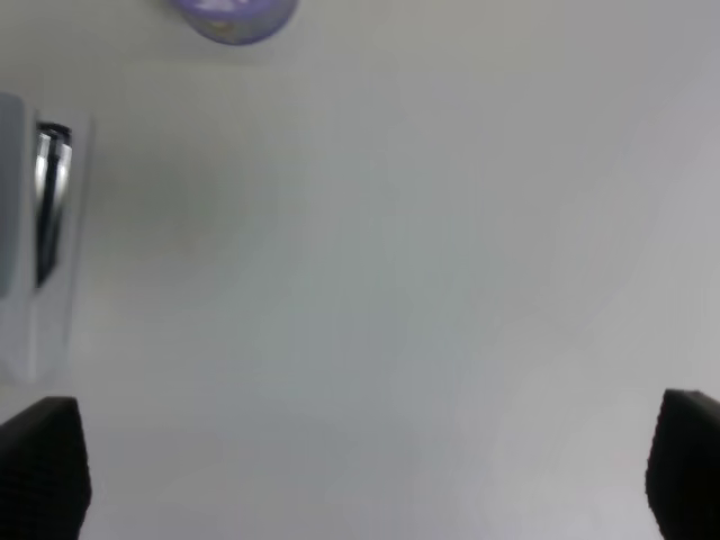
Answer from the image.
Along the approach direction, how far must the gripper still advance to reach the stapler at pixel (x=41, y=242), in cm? Approx. 19.0 centimeters.
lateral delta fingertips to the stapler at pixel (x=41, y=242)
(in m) 0.138 meters left.
